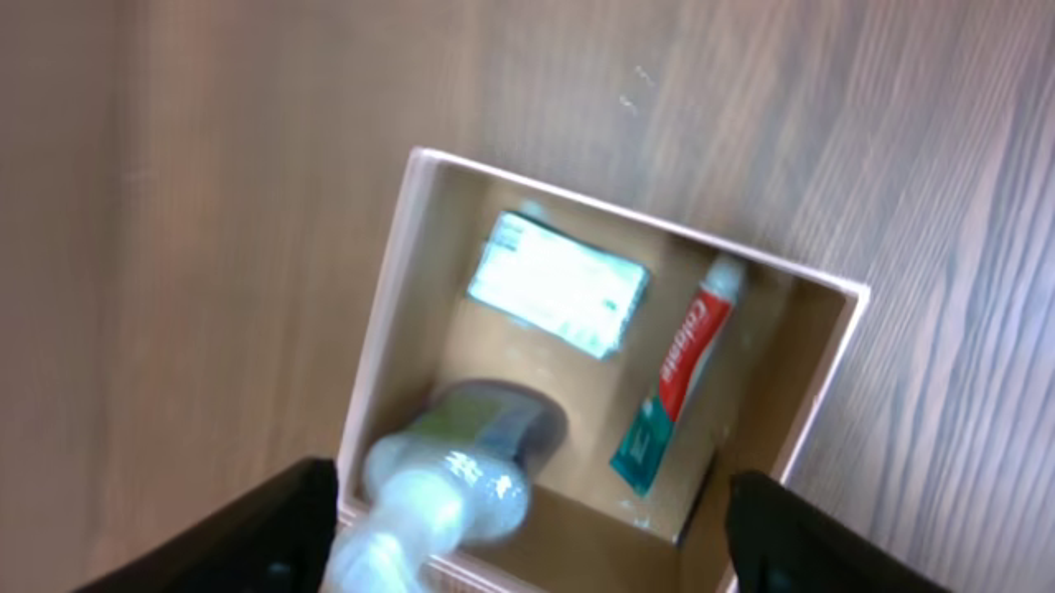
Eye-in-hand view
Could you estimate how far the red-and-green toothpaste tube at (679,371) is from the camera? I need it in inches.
Depth: 12.2 in.

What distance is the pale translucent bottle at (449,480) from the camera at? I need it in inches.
About 9.3 in from the camera.

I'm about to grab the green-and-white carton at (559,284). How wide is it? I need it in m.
Somewhere near 0.053 m.

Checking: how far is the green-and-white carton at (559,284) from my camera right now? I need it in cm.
The depth is 29.3 cm.

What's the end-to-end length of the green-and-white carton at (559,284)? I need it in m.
close to 0.090 m

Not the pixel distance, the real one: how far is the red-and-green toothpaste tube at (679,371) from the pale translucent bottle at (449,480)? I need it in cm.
About 14.8 cm apart.

